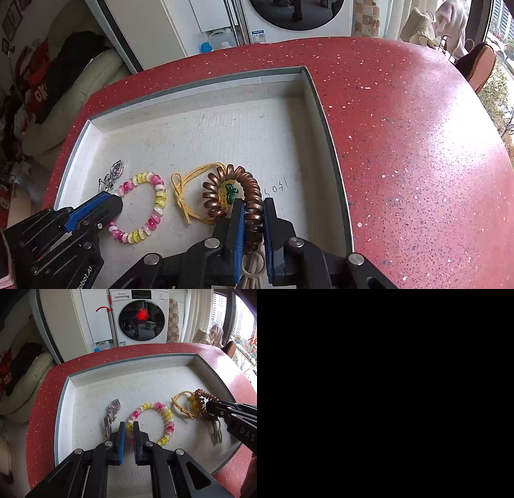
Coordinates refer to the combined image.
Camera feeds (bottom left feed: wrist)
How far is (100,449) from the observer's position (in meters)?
0.070

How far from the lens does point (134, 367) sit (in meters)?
0.185

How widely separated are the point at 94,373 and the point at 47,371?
0.772 m

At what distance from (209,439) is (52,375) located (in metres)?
0.420

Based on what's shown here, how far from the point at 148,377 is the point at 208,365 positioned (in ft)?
0.464

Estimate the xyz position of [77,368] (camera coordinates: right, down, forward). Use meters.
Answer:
(-0.148, -0.087, 0.242)

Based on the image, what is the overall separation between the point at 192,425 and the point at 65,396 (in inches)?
8.32

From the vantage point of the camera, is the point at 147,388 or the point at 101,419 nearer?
the point at 101,419

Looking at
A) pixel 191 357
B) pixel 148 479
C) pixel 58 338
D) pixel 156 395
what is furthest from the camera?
pixel 58 338

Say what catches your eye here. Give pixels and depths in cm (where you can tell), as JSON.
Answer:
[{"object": "washing machine", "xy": [141, 318], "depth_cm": 76.0}, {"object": "red speckled table", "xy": [45, 401], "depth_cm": 18.5}, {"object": "yellow cord bracelet", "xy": [180, 401]}, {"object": "brown spiral coil bracelet", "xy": [202, 401]}, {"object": "silver heart clip", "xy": [111, 412], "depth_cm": 14.1}, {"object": "cream sofa", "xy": [27, 382]}]

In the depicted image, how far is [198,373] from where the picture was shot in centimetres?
18.6

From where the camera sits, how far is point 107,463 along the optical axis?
0.210 feet

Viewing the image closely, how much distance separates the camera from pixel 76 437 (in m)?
0.130

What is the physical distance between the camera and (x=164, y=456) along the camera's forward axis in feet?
0.206

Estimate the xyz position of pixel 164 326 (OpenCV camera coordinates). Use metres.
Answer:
(0.401, -0.821, 0.852)

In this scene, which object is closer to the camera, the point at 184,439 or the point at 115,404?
the point at 184,439

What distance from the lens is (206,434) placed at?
11.1 centimetres

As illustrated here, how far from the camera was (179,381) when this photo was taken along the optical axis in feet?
0.574
